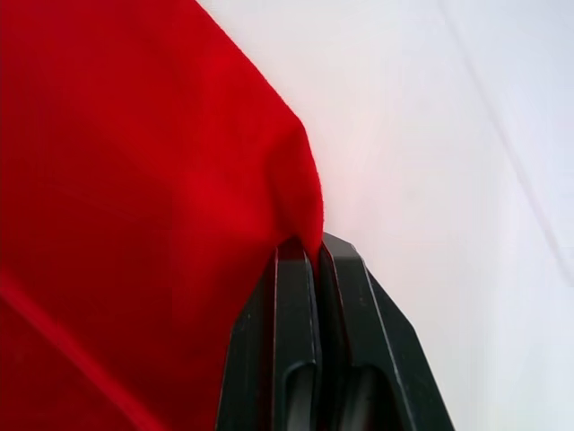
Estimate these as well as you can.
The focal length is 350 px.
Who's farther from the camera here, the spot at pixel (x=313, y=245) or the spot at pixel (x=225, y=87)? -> the spot at pixel (x=225, y=87)
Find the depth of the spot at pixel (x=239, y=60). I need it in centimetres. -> about 10.6 cm
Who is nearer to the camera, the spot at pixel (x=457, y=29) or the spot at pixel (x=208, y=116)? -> the spot at pixel (x=208, y=116)
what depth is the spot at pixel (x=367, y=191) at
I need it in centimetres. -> about 11.7 cm
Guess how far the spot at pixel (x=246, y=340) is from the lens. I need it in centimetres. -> about 6.1 cm
